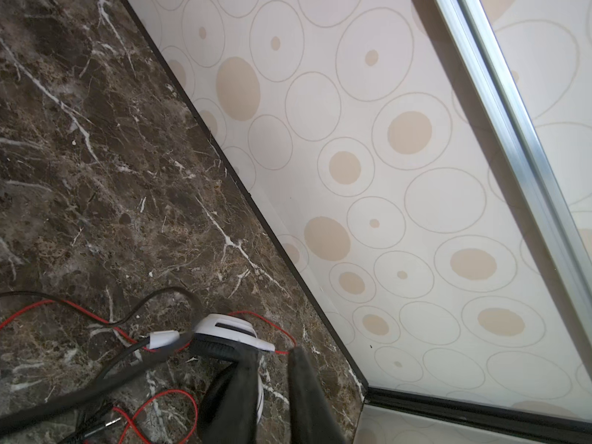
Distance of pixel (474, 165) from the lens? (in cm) roughly 36.4 centimetres
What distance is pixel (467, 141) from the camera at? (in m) roughly 0.354 metres
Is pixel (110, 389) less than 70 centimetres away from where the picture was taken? yes
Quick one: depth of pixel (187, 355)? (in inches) roughly 14.3 inches
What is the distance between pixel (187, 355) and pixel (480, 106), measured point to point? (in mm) roughly 509 millimetres
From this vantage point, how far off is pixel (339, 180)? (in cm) roughly 46.6 centimetres
